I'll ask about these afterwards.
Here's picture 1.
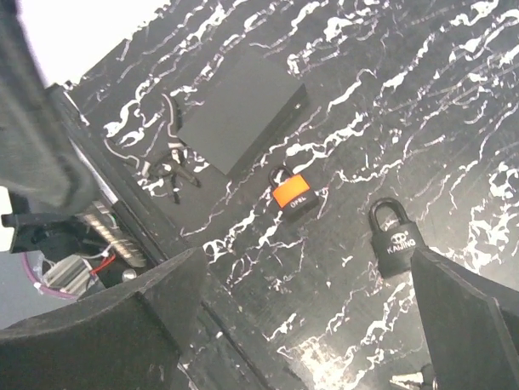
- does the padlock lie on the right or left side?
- Right.
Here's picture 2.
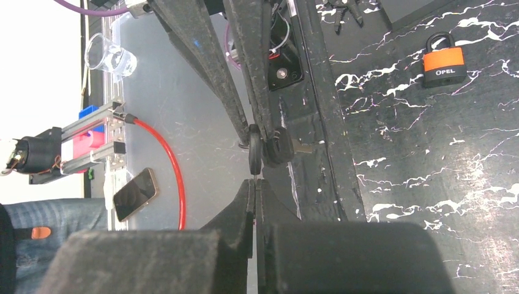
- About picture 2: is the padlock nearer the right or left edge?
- Right.
